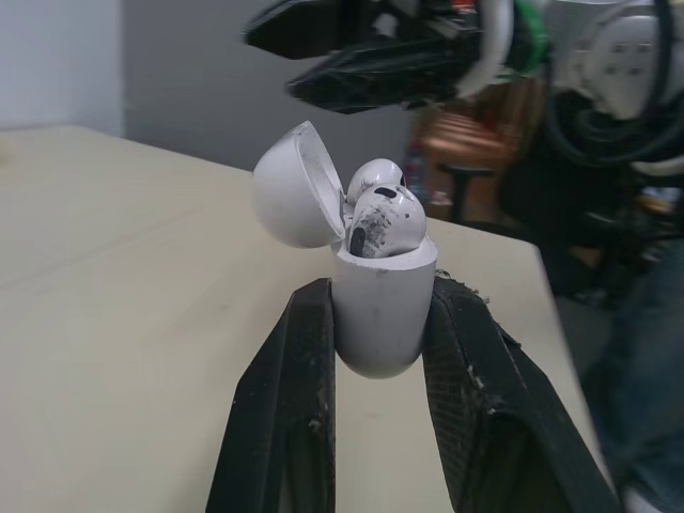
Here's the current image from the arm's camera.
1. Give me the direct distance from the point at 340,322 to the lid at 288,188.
Roughly 2.7 cm.
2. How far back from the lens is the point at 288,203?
Roughly 7.3 cm.
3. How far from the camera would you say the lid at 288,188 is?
Roughly 7.2 cm.
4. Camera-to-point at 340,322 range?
Roughly 8.0 cm.
